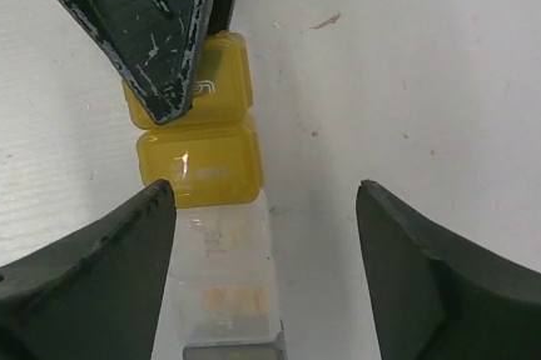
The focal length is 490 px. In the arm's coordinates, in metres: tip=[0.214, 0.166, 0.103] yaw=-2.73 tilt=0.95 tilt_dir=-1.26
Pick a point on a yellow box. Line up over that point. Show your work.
Yellow box: pixel (209, 164)
Spot straight below the gripper: (260, 188)
Gap right in the image ≈ -0.017 m
Gap up in the image ≈ 0.009 m
Image right, in the arm's axes = (cos(yaw), sin(yaw)) = (cos(-2.73), sin(-2.73)) = (-0.916, -0.400)
Image up, in the arm's axes = (-sin(yaw), cos(yaw)) = (0.400, -0.916)
Move = gap right × image right + gap up × image up = -0.017 × (-0.916, -0.400) + 0.009 × (0.400, -0.916) = (0.019, -0.001) m
New position = tip + move = (0.214, 0.166) + (0.019, -0.001) = (0.233, 0.165) m
Length of the move = √(0.019² + (-0.001)²) = 0.019 m
Lined up to begin with (within 0.02 m)? 0.019 < 0.02, so yes
